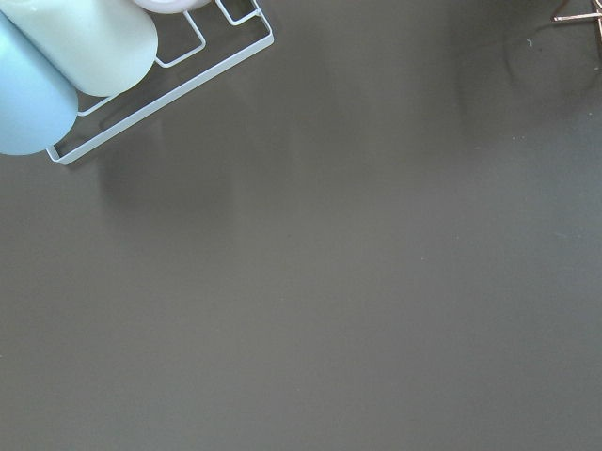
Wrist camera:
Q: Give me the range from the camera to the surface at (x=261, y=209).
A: Somewhere near 38.1 centimeters.
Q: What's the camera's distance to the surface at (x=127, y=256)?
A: The camera is 38.9 centimeters from the surface at (x=127, y=256).
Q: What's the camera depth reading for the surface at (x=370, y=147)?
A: Roughly 37.7 centimeters from the viewpoint.
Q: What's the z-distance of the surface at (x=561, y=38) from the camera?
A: I'd say 37.1 centimeters.
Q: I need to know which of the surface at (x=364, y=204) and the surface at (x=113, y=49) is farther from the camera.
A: The surface at (x=364, y=204) sits farther back.
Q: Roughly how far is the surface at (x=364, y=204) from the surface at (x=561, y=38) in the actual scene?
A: Around 22.0 centimeters.
